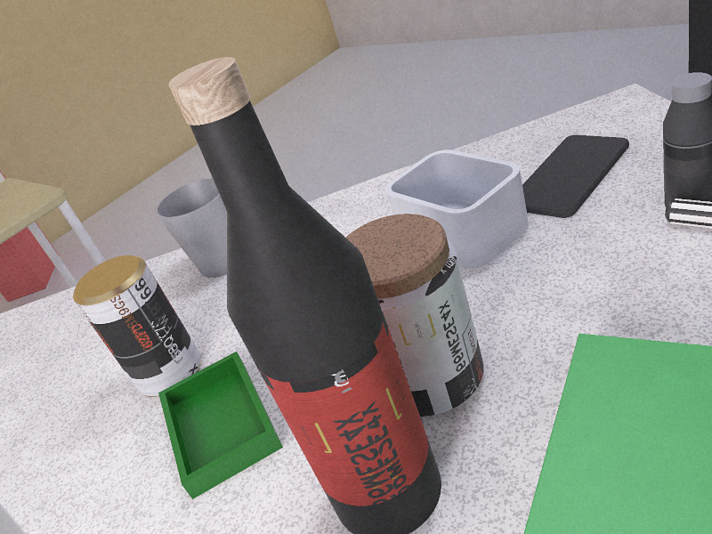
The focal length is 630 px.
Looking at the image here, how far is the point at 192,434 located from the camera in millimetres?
525

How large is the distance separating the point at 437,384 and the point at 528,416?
0.223 ft

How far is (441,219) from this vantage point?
0.583m

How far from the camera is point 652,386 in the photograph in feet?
1.258

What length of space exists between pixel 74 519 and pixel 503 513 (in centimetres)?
33.3

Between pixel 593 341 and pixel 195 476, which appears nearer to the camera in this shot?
pixel 593 341

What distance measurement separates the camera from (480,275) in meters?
0.586

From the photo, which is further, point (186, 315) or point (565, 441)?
point (186, 315)

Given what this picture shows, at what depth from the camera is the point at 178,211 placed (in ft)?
2.396

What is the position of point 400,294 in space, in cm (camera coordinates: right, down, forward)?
(2.8, 1.7, 40.2)

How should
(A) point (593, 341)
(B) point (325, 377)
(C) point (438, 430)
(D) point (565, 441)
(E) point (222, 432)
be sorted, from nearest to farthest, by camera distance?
(B) point (325, 377)
(D) point (565, 441)
(A) point (593, 341)
(C) point (438, 430)
(E) point (222, 432)

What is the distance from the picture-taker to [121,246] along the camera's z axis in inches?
94.82

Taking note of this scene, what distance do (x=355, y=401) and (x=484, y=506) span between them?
13.5 cm

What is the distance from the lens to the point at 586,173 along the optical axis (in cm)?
65.5

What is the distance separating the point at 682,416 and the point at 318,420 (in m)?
0.211

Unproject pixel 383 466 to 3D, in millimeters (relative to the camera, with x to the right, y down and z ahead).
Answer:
(16, 115, 361)

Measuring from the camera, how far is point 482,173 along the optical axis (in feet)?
2.098

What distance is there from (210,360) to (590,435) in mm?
364

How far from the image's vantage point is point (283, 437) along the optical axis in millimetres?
497

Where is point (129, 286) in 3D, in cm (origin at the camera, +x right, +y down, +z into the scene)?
(-18.8, 1.6, 52.0)

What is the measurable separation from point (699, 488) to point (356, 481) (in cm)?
18.3

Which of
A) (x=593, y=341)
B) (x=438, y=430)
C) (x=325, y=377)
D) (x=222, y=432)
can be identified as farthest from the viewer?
(x=222, y=432)
